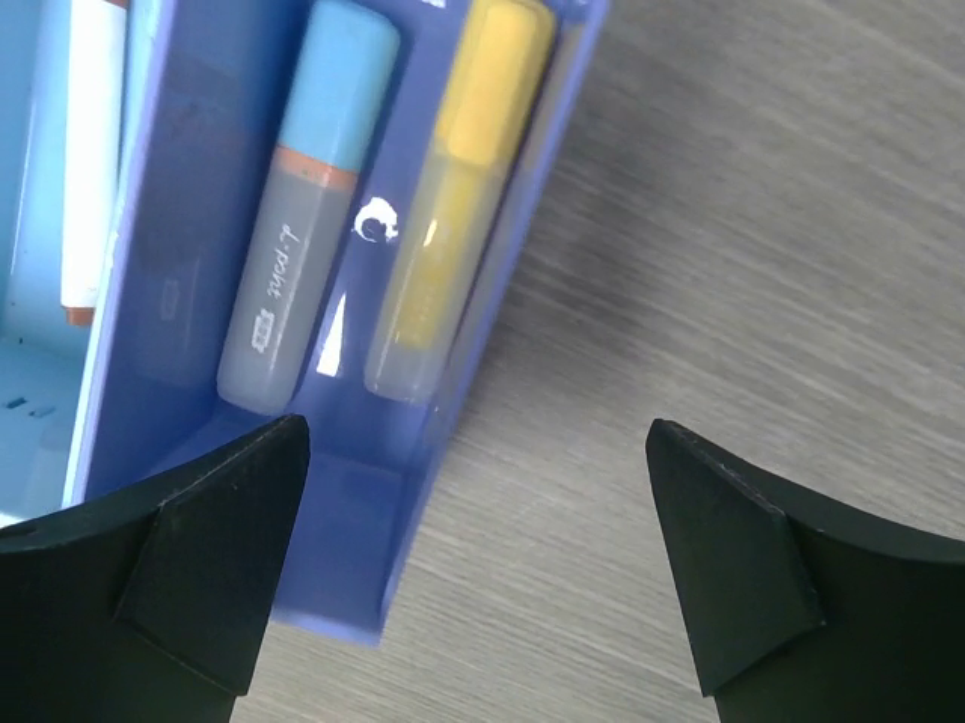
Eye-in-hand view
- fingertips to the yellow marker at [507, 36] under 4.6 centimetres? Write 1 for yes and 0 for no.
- 0
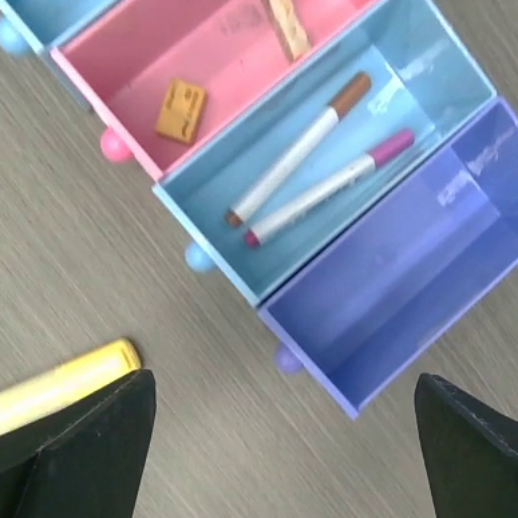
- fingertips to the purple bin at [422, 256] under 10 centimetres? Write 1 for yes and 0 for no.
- 0
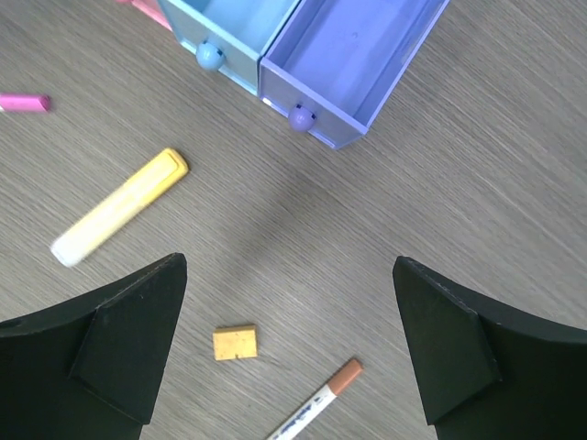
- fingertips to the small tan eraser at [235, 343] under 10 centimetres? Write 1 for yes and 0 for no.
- 0
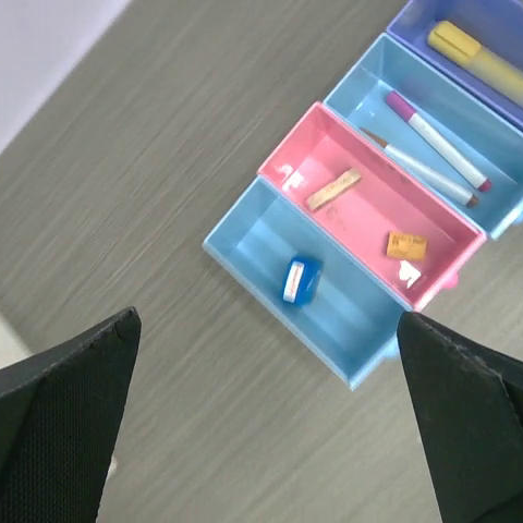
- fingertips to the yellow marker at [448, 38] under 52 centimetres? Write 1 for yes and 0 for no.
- 1
